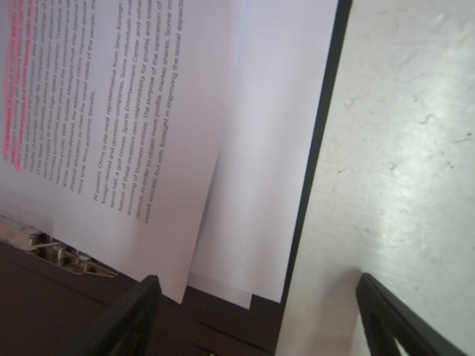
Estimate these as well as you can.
From the camera's view, which side of the files seen at (153, 123) faces away from the folder seen at (30, 307), left or right, so a sideways reach there won't hit the folder seen at (30, 307)? right
After a 180-degree roll of the camera about its lens axis, is the files seen at (153, 123) pictured to the right or left of the folder seen at (30, 307)? left
